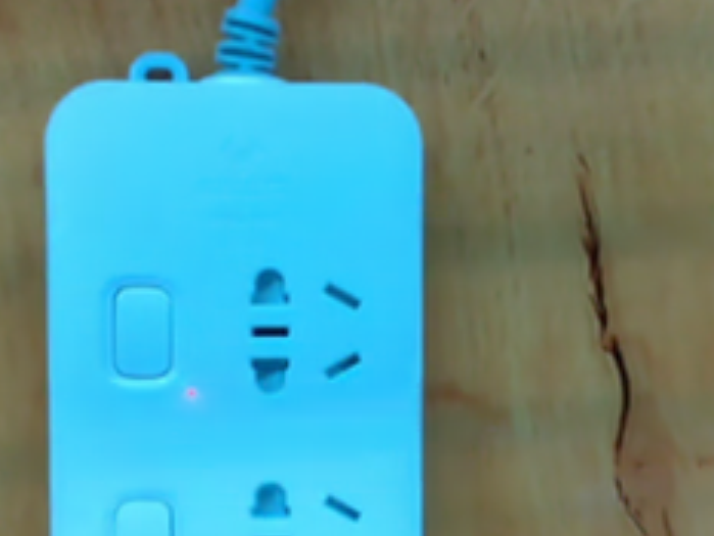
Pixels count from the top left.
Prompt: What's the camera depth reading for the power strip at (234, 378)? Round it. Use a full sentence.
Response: Seen from the camera, the power strip at (234, 378) lies at a depth of 27 cm.

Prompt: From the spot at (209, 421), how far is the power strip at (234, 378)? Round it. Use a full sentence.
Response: distance from the spot at (209, 421) to the power strip at (234, 378) is roughly 1 cm

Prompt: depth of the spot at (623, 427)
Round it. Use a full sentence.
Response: The camera is separated from the spot at (623, 427) by 31 cm.

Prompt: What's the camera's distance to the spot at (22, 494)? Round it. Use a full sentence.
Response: The distance from the camera to the spot at (22, 494) is 30 cm.

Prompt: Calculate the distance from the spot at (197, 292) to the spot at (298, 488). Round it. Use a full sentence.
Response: The distance of the spot at (197, 292) from the spot at (298, 488) is about 4 cm.

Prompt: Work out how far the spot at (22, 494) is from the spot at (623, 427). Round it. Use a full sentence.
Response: The spot at (623, 427) lies at a distance from the spot at (22, 494) of about 13 cm.

